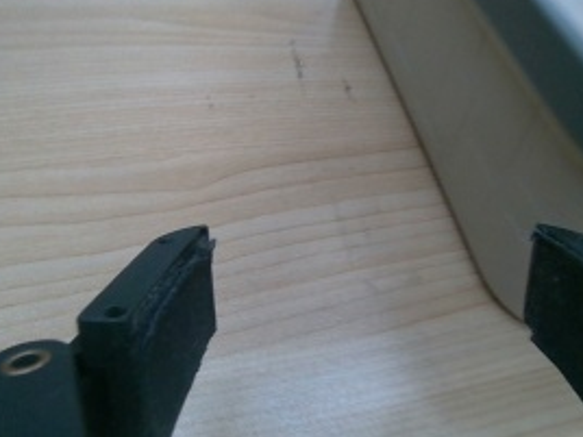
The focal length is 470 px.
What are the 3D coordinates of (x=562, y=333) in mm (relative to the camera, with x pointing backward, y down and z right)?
(-86, 22, 51)

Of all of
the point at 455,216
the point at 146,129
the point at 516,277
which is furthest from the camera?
the point at 146,129

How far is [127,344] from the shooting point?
0.07 m

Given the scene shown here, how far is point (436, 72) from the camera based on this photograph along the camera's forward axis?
17.6cm

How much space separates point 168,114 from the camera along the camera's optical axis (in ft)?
0.68

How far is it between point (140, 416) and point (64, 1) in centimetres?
24.8

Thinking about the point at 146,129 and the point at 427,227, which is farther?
the point at 146,129

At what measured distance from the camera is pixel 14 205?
17.6cm

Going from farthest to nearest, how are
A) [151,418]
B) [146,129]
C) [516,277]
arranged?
1. [146,129]
2. [516,277]
3. [151,418]

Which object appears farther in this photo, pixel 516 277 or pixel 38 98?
pixel 38 98

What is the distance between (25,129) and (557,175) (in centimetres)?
19.4

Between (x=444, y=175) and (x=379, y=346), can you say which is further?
(x=444, y=175)

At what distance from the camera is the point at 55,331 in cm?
14.9

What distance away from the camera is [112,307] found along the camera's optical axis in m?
0.07

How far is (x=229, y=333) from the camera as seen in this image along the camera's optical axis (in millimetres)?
150

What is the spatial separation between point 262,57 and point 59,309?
0.477 feet

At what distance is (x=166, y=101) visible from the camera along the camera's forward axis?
0.21 meters

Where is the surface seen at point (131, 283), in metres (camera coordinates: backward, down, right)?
(-0.077, 0.010, -0.025)

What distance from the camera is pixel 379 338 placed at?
0.15 metres

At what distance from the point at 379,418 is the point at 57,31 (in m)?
0.23

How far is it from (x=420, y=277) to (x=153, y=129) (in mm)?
124

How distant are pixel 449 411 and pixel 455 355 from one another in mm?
18

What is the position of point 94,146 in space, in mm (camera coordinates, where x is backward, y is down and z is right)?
(-194, -29, -78)
